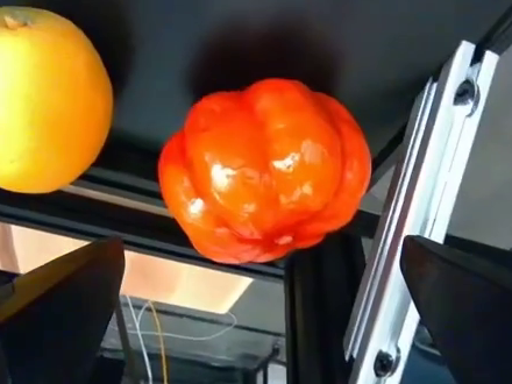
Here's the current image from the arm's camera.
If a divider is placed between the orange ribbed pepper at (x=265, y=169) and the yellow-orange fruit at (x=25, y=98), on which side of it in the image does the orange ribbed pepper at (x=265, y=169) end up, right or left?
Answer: right
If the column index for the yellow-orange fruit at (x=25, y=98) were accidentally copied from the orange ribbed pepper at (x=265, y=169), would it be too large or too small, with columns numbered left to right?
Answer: too large
